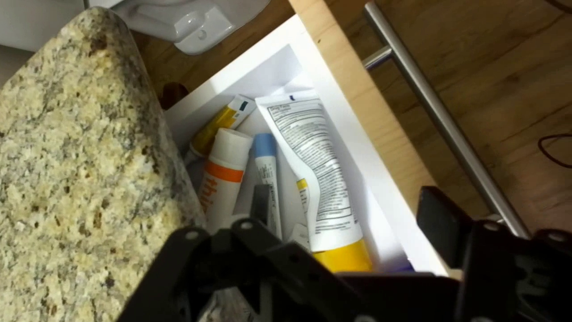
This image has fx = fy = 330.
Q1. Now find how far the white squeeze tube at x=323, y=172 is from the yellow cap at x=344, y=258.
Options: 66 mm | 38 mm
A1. 66 mm

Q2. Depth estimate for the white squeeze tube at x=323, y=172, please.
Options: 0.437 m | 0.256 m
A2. 0.256 m

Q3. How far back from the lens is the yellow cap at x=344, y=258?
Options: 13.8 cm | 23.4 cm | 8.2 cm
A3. 23.4 cm

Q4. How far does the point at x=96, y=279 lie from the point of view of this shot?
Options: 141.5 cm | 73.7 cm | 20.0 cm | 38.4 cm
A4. 20.0 cm

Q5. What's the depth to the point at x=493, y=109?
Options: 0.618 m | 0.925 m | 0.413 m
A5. 0.925 m

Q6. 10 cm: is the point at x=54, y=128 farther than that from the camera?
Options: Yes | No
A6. Yes

